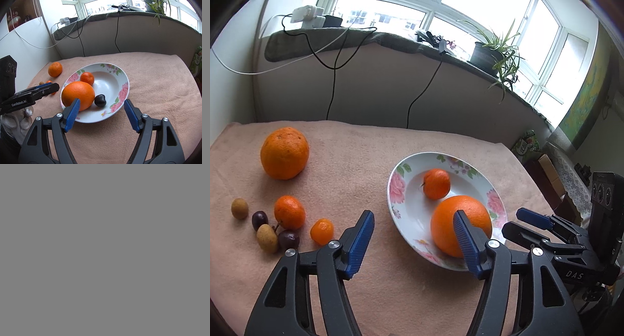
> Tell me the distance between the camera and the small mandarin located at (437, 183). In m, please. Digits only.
0.196
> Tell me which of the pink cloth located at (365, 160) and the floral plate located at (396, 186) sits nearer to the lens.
floral plate
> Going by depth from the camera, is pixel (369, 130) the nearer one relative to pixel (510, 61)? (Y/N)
Y
